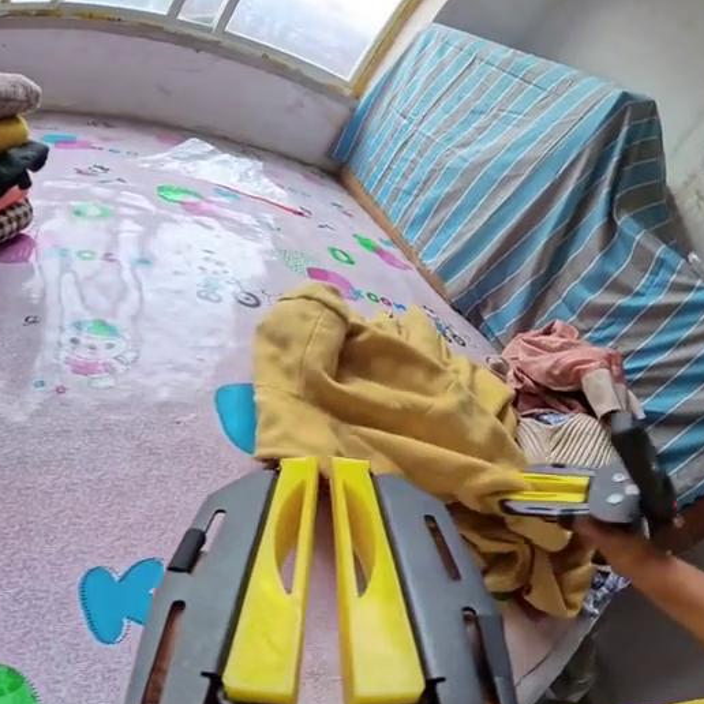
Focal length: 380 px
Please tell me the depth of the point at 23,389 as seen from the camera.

0.313m

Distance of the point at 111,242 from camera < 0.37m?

no

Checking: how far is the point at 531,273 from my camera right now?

1.117m

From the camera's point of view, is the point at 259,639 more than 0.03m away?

yes

